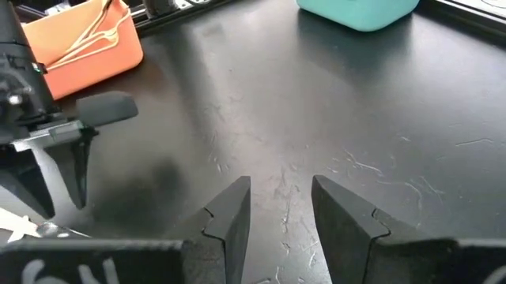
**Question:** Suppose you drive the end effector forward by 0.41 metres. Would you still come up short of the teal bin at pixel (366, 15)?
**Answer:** Nope.

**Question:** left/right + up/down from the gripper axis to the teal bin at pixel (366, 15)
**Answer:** Right: 145 millimetres, up: 99 millimetres.

